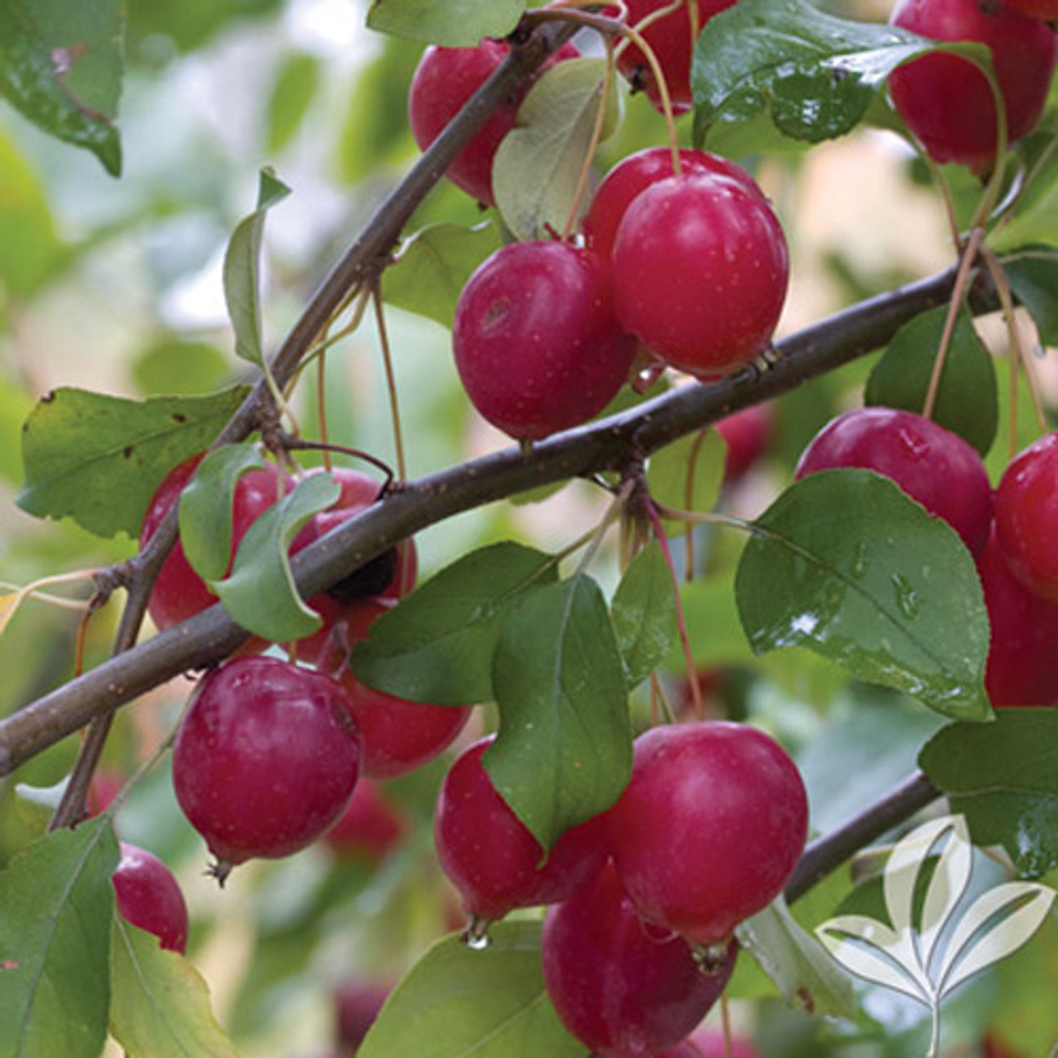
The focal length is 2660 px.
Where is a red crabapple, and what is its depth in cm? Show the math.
Location: (707, 826)
Edge pixels: (682, 934), (733, 724)
Apparent size = √((733 − 682)² + (934 − 724)²) = 216 px
Physical size ≈ 3.1 cm
Depth = focal length × physical size ÷ apparent size = 2660 × 3.1 ÷ 216 = 38.2 cm
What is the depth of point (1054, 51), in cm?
45.2
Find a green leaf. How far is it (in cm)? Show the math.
Location: (559, 709)
Edge pixels: (546, 849), (563, 580)
Apparent size = √((563 − 546)² + (849 − 580)²) = 270 px
Physical size ≈ 3.9 cm
Depth = focal length × physical size ÷ apparent size = 2660 × 3.9 ÷ 270 = 38.4 cm
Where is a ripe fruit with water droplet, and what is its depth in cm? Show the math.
Location: (265, 758)
Edge pixels: (223, 879), (293, 665)
Apparent size = √((293 − 223)² + (879 − 665)²) = 225 px
Physical size ≈ 3.4 cm
Depth = focal length × physical size ÷ apparent size = 2660 × 3.4 ÷ 225 = 40.2 cm
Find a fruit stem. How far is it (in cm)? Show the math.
Location: (678, 612)
Edge pixels: (652, 502), (703, 718)
Apparent size = √((703 − 652)² + (718 − 502)²) = 222 px
Physical size ≈ 3.5 cm
Depth = focal length × physical size ÷ apparent size = 2660 × 3.5 ÷ 222 = 41.9 cm
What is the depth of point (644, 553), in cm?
41.3
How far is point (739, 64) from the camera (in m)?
0.393
